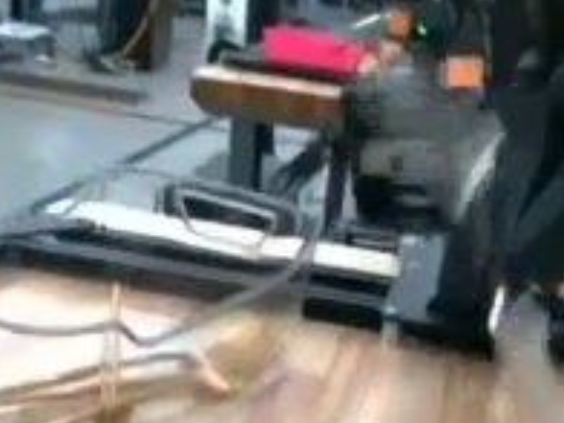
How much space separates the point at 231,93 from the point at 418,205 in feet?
4.836

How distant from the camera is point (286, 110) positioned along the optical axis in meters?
1.772

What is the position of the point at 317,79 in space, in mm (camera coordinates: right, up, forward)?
(77, 250, 1841)

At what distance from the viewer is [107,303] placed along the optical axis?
28.34 inches

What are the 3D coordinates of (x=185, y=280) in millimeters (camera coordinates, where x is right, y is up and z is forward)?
(-70, -54, 746)

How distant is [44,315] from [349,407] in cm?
23.4

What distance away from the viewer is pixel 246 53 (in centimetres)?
194.5

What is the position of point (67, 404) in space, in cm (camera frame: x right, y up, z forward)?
(-11.9, -11.1, 55.9)

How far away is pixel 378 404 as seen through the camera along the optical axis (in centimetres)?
60.0

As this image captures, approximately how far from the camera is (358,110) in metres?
0.344

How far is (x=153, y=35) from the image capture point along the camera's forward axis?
5551mm

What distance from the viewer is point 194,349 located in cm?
59.2

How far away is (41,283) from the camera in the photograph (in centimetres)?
74.6

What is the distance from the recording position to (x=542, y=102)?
29.3cm
